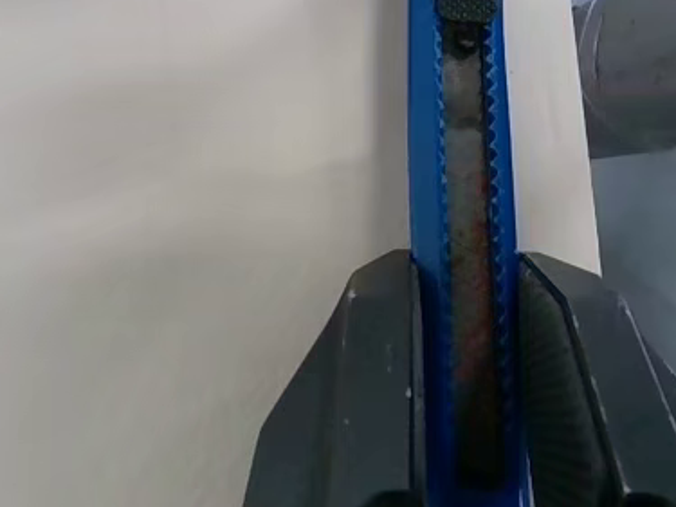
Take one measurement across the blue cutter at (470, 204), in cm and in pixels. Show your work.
Real span ≈ 1.5 cm
Edge pixels: (410, 207), (514, 202)
Apparent span = √((514 - 410)² + (207 - 202)²) = 104 px
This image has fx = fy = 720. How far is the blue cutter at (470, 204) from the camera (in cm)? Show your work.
Depth = focal length × real span / apparent span = 720 × 1.5 / 104 = 10.4 cm
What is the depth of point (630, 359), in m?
0.071
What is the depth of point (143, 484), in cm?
9.2
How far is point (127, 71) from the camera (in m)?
0.109
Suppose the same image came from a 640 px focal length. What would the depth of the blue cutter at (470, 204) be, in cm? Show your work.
Depth = focal length × real span / apparent span = 640 × 1.5 / 104 = 9.2 cm
